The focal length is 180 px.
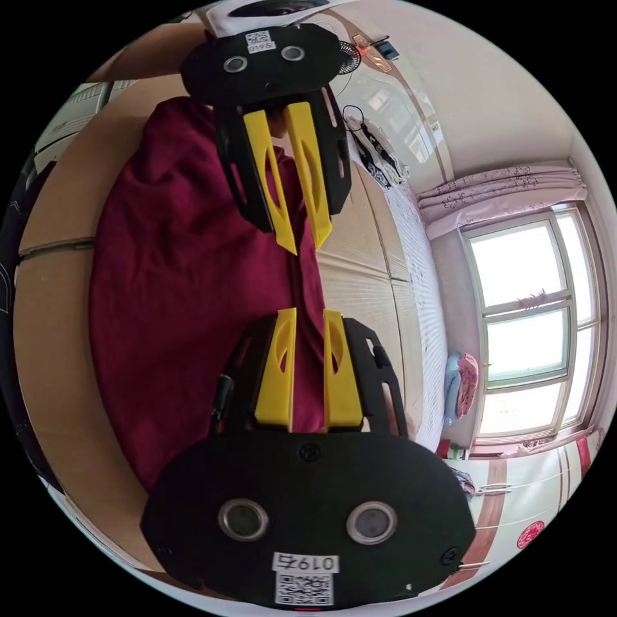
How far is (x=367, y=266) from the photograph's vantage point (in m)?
0.478

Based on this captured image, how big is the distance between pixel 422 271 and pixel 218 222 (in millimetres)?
1435

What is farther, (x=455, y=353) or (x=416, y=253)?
(x=455, y=353)

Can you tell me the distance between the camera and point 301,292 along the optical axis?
0.866 feet

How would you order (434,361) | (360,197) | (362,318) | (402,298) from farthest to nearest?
1. (434,361)
2. (402,298)
3. (360,197)
4. (362,318)

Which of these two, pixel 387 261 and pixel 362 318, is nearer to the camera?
pixel 362 318

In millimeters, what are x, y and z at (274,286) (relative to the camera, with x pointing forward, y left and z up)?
(243, 46, 35)

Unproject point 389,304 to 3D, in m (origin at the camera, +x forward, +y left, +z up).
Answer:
(0.556, -0.266, 0.023)

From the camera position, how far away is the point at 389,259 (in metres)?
0.629

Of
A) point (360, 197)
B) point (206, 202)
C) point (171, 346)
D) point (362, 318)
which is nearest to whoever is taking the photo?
point (171, 346)

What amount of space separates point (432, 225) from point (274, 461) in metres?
2.582

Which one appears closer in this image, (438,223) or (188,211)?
(188,211)

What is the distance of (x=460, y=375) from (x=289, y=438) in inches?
86.79

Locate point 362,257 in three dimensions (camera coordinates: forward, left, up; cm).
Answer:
(46.5, -14.6, 14.8)

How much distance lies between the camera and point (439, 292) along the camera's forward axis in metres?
1.785

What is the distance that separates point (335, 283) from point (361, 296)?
10.5cm

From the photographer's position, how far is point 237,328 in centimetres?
19.9

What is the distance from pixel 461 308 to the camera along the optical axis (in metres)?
1.820

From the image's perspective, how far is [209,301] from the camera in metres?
0.181

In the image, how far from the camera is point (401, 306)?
0.645 metres

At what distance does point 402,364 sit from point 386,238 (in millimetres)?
493

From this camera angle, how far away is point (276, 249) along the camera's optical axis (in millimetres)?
252

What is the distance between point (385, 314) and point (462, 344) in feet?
7.346
